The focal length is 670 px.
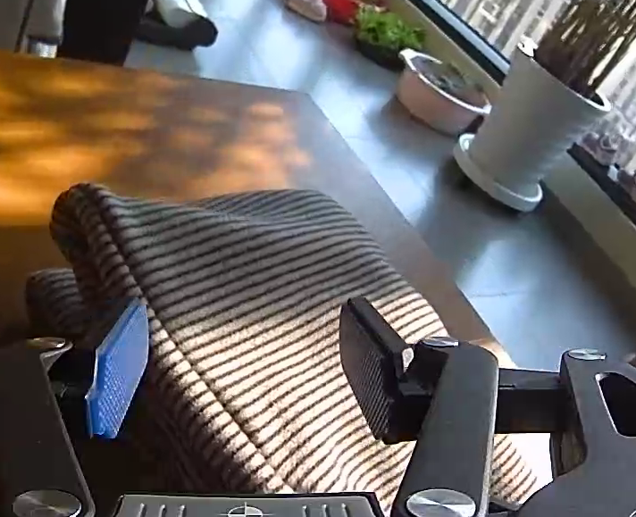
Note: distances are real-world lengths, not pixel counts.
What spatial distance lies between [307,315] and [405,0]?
266.2cm

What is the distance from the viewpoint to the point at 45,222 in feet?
1.029

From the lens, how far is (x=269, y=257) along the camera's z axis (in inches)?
9.53

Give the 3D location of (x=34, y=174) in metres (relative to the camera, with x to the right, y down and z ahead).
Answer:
(-0.151, -0.042, 0.333)

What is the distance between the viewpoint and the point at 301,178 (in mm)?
464

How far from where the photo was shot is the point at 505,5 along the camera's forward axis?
240.8 centimetres

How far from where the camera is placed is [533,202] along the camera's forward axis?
6.429ft

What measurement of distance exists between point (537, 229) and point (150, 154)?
176.3 cm

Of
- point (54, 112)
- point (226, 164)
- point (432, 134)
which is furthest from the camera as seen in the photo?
point (432, 134)

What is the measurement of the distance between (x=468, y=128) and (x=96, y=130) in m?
1.936

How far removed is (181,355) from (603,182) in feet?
6.690

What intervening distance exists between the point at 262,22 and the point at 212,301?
2153 millimetres

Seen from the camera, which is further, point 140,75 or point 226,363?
point 140,75

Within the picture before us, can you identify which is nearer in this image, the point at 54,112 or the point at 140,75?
the point at 54,112

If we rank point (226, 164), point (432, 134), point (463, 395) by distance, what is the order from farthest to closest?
point (432, 134)
point (226, 164)
point (463, 395)

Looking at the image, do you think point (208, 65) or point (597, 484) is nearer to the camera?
point (597, 484)

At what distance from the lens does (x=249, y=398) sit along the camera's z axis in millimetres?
194

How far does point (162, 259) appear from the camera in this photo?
210 mm

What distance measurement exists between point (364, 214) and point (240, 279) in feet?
0.825

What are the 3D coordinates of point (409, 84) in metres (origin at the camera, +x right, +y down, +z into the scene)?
(0.312, -0.572, 2.170)

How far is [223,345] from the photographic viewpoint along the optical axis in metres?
0.204

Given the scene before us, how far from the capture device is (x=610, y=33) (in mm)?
1673

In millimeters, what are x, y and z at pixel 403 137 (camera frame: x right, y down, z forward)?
(263, -362, 2012)
